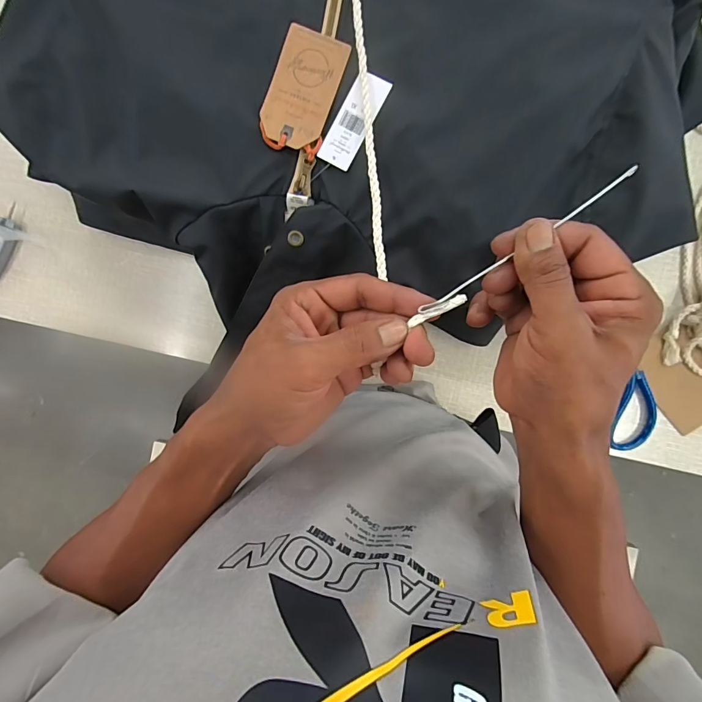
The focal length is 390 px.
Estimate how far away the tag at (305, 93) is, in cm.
35.2
